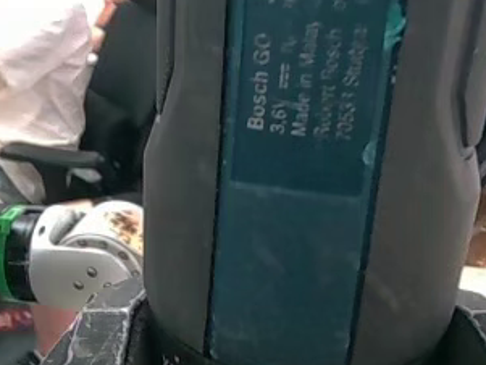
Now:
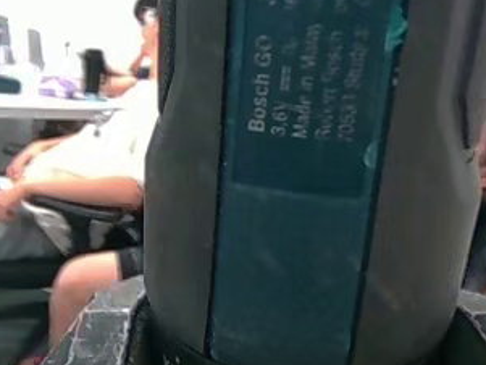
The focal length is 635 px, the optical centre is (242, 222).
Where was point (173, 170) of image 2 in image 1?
on the gripper
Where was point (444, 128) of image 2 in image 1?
on the gripper
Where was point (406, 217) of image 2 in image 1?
on the gripper
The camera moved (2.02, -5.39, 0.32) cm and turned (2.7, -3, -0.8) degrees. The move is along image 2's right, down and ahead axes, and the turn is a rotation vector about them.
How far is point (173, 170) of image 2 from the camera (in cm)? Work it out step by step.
Same point in image 1: it moves with the camera, so can't triangulate
Depth by eye: about 6.7 cm
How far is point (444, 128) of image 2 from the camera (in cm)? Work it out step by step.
Same point in image 1: it moves with the camera, so can't triangulate
Depth by eye: about 6.2 cm
